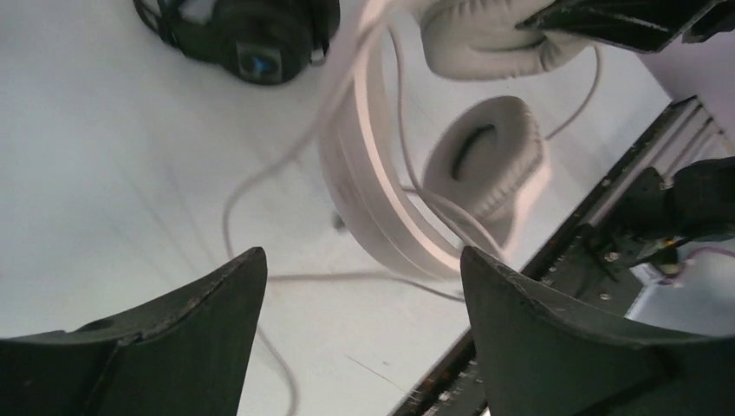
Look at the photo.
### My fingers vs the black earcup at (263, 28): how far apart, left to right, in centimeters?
Looks like 9.1cm to the left.

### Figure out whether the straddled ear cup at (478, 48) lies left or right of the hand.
Right, I think.

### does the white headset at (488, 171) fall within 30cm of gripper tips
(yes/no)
Yes.

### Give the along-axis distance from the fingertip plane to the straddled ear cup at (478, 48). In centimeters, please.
Something like 14.6cm.

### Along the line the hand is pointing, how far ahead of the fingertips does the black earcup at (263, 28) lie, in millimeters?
The black earcup at (263, 28) is 253mm ahead.

